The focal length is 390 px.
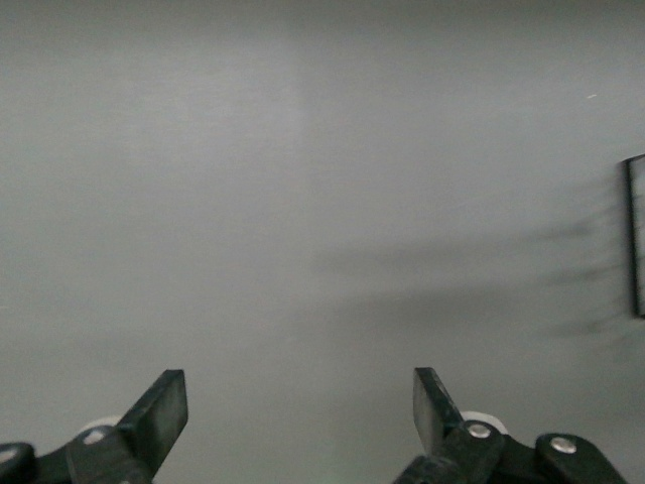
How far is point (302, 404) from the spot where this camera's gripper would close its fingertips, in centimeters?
43.5

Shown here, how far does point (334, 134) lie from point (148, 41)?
0.250m

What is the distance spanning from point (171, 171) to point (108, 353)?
10.66 inches

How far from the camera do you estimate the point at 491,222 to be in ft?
1.713

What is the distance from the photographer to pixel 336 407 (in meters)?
0.567

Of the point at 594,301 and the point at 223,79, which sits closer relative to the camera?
the point at 223,79

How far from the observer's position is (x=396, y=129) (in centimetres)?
49.6

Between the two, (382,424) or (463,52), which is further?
(382,424)

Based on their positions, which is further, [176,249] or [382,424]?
[382,424]

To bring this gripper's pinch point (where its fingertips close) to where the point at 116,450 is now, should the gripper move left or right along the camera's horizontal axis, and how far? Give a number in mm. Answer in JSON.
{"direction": "left", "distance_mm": 43}

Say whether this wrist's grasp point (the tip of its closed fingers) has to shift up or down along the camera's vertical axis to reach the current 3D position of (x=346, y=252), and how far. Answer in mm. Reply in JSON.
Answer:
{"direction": "up", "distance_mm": 54}

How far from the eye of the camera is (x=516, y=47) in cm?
48.1

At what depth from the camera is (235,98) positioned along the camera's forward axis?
0.483 m

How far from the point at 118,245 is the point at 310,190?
0.265 m

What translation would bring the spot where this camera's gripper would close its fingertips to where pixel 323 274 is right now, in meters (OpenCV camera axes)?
(0.007, -0.024, 0.365)

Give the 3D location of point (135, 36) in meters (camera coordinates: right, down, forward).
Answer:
(-0.229, -0.252, 0.466)

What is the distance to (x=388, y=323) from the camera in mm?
545

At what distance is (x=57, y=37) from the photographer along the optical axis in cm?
46.4

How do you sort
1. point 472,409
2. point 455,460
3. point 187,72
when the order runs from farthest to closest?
point 472,409 > point 187,72 > point 455,460

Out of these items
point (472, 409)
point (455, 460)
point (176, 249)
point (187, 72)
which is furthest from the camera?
point (472, 409)

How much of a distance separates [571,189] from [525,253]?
0.103 m

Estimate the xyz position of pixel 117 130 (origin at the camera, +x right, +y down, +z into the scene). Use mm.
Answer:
(-261, -145, 486)

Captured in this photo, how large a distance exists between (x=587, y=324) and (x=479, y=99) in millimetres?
353

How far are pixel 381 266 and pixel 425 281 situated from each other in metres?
0.066

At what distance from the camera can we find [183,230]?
0.512 m

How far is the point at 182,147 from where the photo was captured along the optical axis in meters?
0.492

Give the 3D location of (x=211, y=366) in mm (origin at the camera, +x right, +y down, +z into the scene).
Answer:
(-161, 169, 549)
